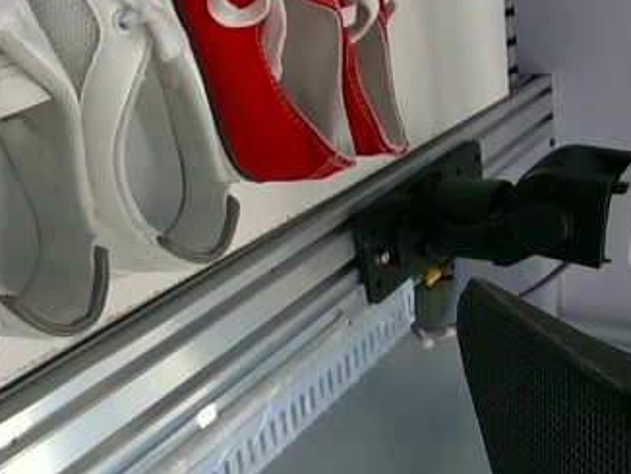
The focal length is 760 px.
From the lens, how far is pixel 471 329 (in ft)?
0.482

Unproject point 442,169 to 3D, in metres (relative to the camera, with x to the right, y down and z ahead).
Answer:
(0.101, -0.055, 0.620)

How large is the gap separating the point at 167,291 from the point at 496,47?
1.489 ft

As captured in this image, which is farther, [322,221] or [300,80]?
[322,221]

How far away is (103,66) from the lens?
0.257m

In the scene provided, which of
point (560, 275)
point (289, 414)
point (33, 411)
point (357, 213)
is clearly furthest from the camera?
point (560, 275)

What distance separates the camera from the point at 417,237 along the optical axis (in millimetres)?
585

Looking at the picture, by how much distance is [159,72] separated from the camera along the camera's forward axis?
0.282 metres

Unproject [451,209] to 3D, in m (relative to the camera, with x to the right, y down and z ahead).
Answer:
(0.099, -0.020, 0.570)

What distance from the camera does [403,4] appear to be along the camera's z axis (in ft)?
1.866

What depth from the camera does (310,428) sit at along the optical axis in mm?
519

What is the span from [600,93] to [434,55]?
0.284m

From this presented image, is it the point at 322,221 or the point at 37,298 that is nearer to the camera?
the point at 37,298

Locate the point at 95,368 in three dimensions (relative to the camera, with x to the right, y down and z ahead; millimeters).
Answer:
(-106, 63, 360)

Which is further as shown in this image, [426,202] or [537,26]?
[537,26]

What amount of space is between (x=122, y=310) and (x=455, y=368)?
40.8 cm

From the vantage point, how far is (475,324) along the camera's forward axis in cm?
14.5

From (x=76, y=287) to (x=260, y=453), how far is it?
9.93 inches

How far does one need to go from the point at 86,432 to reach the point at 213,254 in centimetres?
12.9

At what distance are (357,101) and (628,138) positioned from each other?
51.6cm

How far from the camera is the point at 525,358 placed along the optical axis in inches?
4.80

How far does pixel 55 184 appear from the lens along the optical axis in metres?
0.264

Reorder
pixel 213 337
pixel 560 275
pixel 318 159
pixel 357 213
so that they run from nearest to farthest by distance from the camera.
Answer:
pixel 318 159
pixel 213 337
pixel 357 213
pixel 560 275
